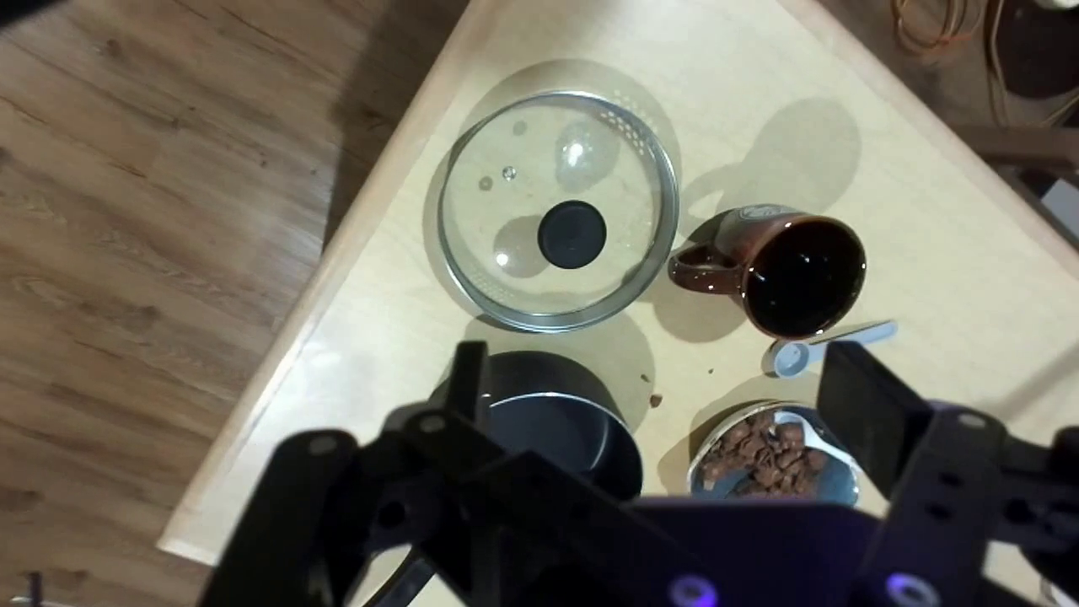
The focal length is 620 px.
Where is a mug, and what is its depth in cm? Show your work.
Position in the image: (781, 260)
Endpoints: (717, 230), (852, 304)
Size in the image = √((852 − 717)² + (304 − 230)²) = 154 px
Real size ≈ 12.6 cm
Distance = focal length × real size ÷ size in the image = 620 × 12.6 ÷ 154 = 50.7 cm
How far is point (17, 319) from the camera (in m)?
1.294
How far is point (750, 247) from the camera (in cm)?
49.2
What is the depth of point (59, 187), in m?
1.218
